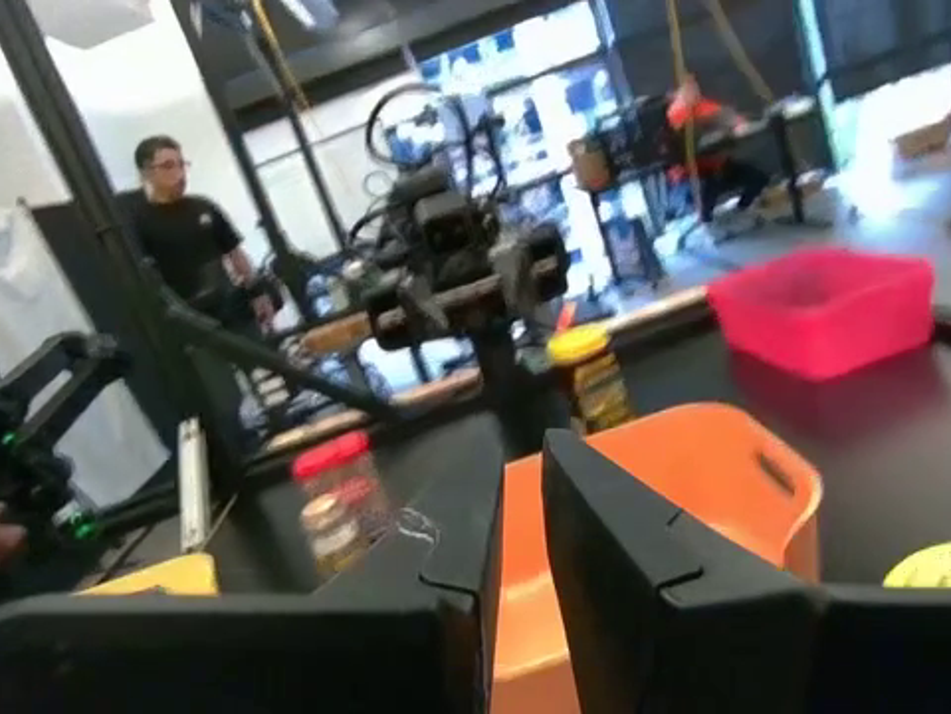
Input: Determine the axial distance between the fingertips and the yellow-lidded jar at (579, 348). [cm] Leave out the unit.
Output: 39.3
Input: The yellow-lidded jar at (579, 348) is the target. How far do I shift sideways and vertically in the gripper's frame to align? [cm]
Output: right: 7.1; down: 12.5
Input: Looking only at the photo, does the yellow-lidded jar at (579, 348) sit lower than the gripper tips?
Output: no
